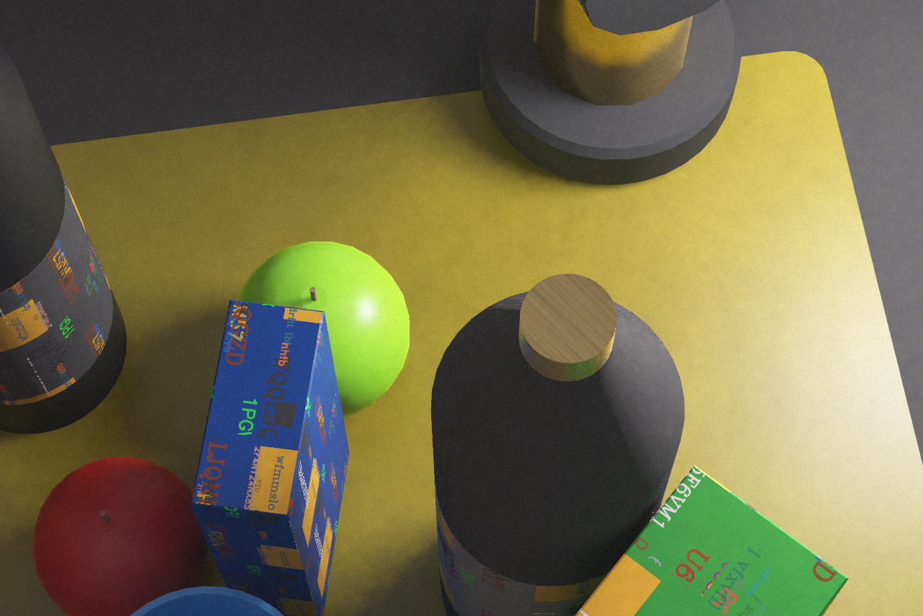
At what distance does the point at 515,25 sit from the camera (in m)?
0.962

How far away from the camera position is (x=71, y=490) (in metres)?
0.839

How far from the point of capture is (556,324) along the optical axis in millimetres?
601

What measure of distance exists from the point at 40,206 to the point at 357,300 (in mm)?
162

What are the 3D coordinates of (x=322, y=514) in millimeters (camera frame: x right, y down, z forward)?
(-59, 88, 832)

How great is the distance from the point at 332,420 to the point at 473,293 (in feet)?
0.474

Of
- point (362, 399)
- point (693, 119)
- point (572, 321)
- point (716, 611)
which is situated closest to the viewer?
point (572, 321)

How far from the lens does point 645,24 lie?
0.839m

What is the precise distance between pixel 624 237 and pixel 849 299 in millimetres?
113

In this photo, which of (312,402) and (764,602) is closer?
(764,602)

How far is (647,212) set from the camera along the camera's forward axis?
96.1 cm

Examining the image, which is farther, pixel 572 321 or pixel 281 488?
pixel 281 488

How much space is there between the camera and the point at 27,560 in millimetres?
893

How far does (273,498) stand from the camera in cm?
72.4

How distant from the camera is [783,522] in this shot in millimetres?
899

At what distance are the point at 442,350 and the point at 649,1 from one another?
0.206 m

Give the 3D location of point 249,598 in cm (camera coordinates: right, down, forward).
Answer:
(-8.5, 11.7, 78.3)
